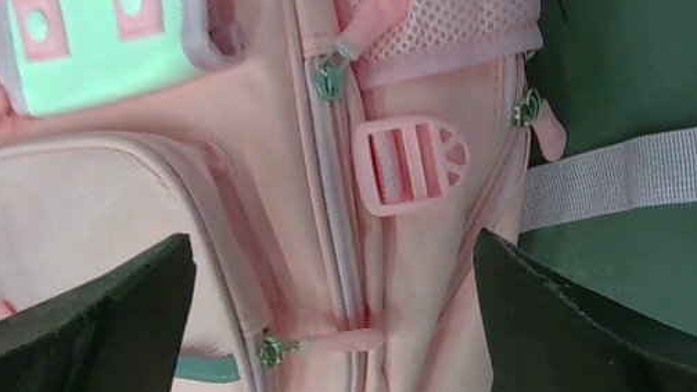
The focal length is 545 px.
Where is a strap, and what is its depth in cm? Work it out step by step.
Position in the image: (661, 172)
Edges: (651, 135), (661, 205)
Span in pixels = √((661 − 651)² + (205 − 135)²) = 71 px
True span ≈ 2.6 cm
Distance from the camera = focal length × true span / span in pixels = 545 × 2.6 / 71 = 20.0 cm
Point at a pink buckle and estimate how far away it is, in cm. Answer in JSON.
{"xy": [413, 164], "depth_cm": 17.8}
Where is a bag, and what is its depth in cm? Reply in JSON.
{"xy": [183, 221], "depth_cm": 18.4}
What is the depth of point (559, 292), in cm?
10.1
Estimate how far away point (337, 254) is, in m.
0.186
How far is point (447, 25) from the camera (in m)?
0.171
